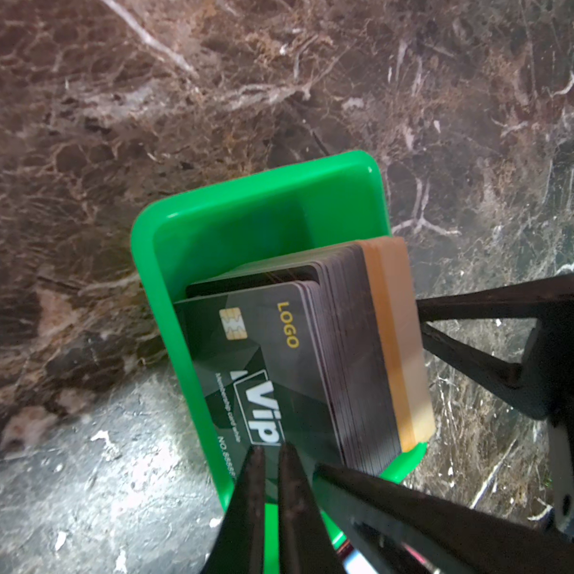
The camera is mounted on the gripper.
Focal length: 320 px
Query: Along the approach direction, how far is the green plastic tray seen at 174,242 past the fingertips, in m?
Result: 0.057m ahead.
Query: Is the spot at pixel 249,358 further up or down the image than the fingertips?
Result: The spot at pixel 249,358 is further up in the image.
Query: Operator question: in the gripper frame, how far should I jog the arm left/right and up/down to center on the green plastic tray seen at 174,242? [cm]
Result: The alignment correction needed for the green plastic tray seen at 174,242 in the gripper's frame is 3.5cm left and 4.3cm up.
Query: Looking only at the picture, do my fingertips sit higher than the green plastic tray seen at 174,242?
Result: No.
